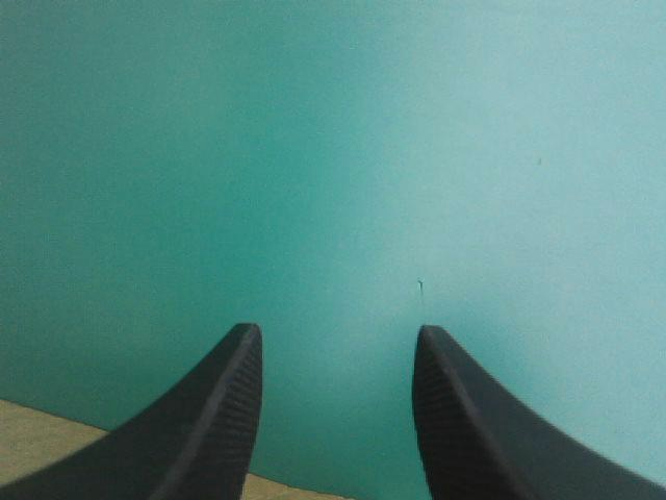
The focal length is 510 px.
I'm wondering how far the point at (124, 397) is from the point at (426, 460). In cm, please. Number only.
24.5
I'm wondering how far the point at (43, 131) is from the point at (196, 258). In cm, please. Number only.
14.9
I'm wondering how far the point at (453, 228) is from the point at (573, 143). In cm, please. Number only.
7.4
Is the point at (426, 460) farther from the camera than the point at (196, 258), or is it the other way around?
point at (196, 258)
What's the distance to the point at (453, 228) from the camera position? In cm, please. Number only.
27.1
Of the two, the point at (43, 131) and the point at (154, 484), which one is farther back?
point at (43, 131)
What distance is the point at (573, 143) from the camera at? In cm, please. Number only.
26.4
